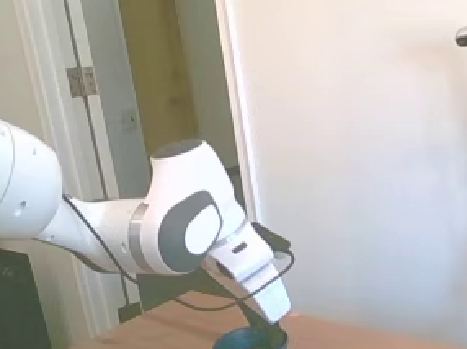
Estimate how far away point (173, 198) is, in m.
0.769
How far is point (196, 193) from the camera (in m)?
0.788
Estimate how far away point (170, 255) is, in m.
0.747
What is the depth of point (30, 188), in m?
0.575
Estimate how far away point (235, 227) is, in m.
0.852
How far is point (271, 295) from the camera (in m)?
0.843
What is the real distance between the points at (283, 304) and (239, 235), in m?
0.109
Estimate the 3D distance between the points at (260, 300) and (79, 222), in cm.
24.7
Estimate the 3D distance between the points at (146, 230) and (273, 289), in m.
0.191
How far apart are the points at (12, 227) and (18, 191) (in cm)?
3.9
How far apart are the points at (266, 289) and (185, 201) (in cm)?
16.4
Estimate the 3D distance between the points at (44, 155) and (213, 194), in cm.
25.8
